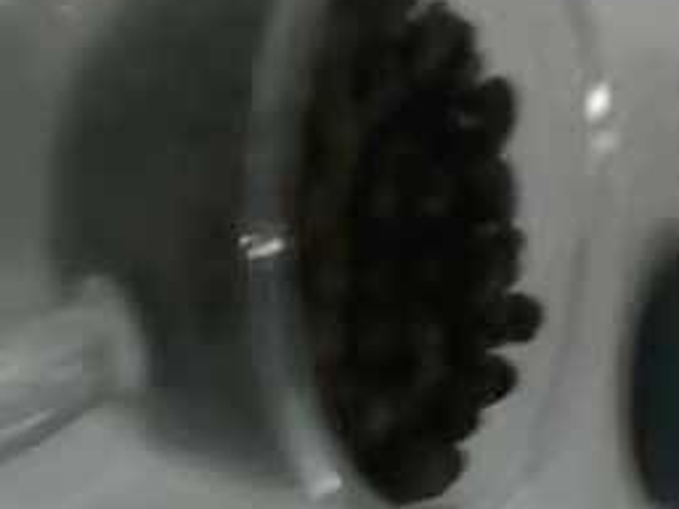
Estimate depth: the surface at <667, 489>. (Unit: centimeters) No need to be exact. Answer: The camera is 44 centimeters from the surface at <667, 489>.
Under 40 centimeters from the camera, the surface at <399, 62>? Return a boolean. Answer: True
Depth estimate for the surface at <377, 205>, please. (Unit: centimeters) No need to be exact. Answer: I'd estimate 20 centimeters.
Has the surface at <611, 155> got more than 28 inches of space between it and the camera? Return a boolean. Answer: False
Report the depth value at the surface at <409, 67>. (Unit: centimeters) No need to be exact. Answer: Somewhere near 21 centimeters.
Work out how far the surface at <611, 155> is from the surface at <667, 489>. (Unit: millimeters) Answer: Close to 92 millimeters.
